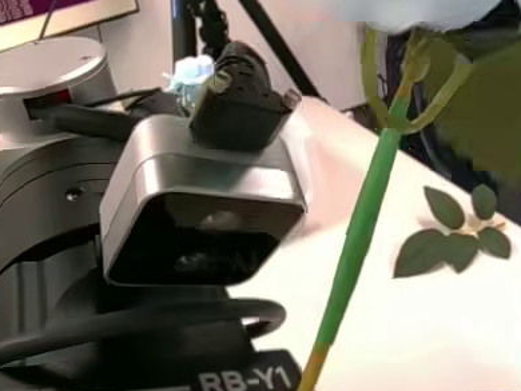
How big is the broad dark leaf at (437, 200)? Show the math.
True span ≈ 5.5 cm
Edges: (425, 188), (461, 224)
Span in pixels = √((461 - 425)² + (224 - 188)²) = 51 px
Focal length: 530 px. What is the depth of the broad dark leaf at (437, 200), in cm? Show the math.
Depth = focal length · true span / span in pixels = 530 · 5.5 / 51 = 57.2 cm
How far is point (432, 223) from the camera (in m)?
0.605
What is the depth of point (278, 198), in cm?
13.1
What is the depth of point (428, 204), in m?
0.638
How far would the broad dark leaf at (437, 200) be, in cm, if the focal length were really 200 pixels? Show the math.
Depth = focal length · true span / span in pixels = 200 · 5.5 / 51 = 21.6 cm
